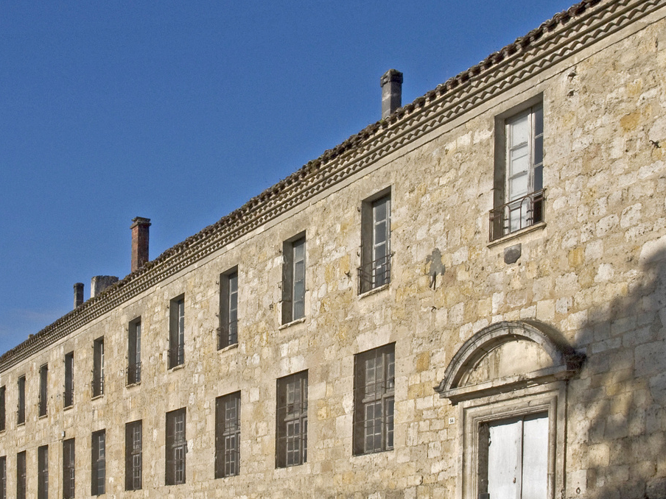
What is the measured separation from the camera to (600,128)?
527 inches

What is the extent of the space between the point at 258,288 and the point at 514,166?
7.36 metres

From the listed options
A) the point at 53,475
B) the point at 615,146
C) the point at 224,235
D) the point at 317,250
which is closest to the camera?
the point at 615,146

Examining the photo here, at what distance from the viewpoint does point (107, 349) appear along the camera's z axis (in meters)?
28.5

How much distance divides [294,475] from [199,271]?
20.1 ft

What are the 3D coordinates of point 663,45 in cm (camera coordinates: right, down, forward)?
(358, -221, 1265)

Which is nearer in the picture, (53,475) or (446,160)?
(446,160)

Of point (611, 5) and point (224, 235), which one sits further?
point (224, 235)

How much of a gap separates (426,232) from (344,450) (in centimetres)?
381

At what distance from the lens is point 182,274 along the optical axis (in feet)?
81.0

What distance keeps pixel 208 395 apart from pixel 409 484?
746 centimetres

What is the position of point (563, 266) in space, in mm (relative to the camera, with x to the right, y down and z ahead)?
(2712, 194, 13707)

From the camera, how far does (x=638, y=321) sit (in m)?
12.5

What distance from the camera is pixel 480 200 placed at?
1523cm

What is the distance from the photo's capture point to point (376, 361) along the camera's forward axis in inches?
688

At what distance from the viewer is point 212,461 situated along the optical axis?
875 inches

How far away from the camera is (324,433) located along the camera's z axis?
18.3 meters

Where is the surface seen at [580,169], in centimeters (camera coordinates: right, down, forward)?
(288, -93, 1360)

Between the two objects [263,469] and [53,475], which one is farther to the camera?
[53,475]

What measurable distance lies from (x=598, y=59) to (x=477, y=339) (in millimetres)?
3801

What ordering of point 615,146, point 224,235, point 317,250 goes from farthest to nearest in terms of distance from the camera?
point 224,235, point 317,250, point 615,146

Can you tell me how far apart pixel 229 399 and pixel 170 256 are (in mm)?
4037

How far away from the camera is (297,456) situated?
19371 mm
